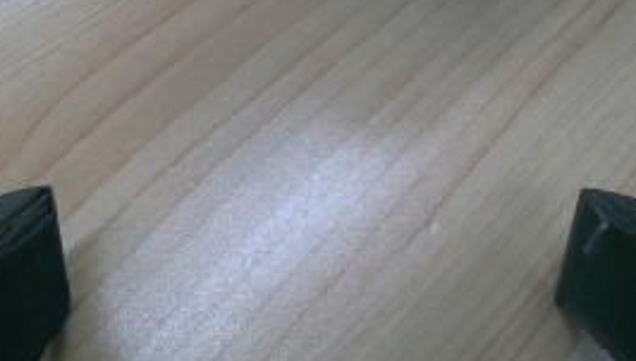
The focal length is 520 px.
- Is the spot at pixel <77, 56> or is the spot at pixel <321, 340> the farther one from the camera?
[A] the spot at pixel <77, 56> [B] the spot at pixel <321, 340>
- [A] the spot at pixel <77, 56>
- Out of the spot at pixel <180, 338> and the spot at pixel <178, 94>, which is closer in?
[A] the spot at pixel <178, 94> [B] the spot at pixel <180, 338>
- [B] the spot at pixel <180, 338>
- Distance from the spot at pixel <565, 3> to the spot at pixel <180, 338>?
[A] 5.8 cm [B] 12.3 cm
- [B] 12.3 cm
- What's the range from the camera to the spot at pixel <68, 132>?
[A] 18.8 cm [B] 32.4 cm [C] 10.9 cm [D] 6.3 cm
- [C] 10.9 cm
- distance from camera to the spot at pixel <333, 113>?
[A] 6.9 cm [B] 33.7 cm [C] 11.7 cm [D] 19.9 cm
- [C] 11.7 cm
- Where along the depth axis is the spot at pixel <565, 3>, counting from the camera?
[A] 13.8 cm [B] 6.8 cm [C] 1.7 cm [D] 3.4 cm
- [A] 13.8 cm
